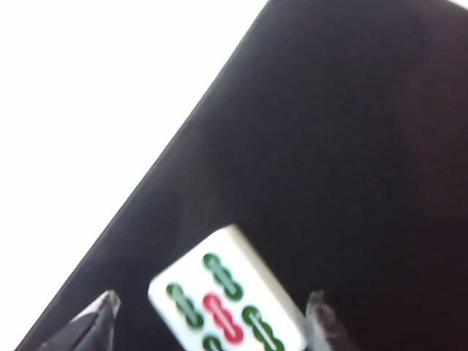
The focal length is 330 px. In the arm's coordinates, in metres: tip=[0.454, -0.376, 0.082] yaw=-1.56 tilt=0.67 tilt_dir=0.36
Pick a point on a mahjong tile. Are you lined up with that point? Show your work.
Mahjong tile: pixel (221, 301)
Where the gripper would land, going straight down: (216, 302)
Error right in the image ~ 0.002 m
Error up in the image ~ 0.000 m
Image right, in the arm's axes = (cos(yaw), sin(yaw)) = (cos(-1.56), sin(-1.56)) = (0.011, -1.000)
Image up, in the arm's axes = (-sin(yaw), cos(yaw)) = (1.000, 0.011)
Move = error right * image right + error up * image up = 0.002 * (0.011, -1.000) + 0.000 * (1.000, 0.011) = (0.000, -0.002) m
Target = tip + move = (0.454, -0.376) + (0.000, -0.002) = (0.454, -0.378) m
Distance to move = sqrt(0.000**2 + (-0.002)**2) = 0.002 m
Lined up (within 0.02 m)? 0.002 < 0.02, so yes
